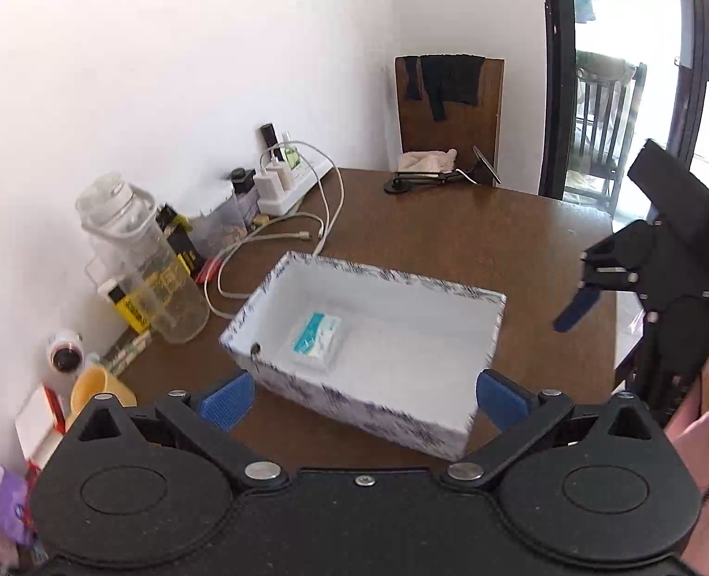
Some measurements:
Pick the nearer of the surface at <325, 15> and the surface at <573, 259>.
the surface at <573, 259>
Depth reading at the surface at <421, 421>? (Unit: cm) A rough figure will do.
26 centimetres
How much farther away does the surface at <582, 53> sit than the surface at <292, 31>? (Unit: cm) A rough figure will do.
15 centimetres
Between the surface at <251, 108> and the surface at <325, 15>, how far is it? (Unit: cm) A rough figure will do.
40 centimetres
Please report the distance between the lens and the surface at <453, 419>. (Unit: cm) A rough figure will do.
34 centimetres
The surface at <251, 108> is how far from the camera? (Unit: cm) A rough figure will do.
69 centimetres
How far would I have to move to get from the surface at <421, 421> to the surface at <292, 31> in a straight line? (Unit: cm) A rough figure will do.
90 centimetres
